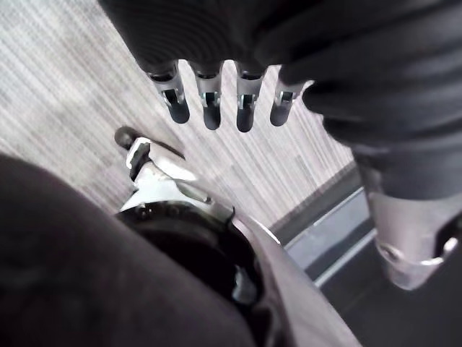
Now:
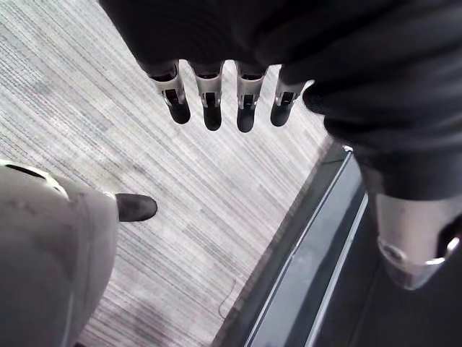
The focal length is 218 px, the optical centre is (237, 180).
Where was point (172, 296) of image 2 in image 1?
hidden
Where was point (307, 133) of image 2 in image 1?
hidden
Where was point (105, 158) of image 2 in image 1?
hidden
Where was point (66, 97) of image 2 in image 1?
hidden
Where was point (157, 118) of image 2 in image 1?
hidden
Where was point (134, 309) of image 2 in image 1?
hidden
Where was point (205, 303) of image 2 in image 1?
hidden
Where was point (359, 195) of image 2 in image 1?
hidden
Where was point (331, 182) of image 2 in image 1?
hidden
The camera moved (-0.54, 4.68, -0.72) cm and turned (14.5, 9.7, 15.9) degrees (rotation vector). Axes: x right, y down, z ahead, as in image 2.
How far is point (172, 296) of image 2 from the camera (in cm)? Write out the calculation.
In image 1: hidden, so can't triangulate
Depth by eye ≈ 56.2 cm
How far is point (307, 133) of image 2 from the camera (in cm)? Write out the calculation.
In image 1: hidden, so can't triangulate
Depth by eye ≈ 87.8 cm
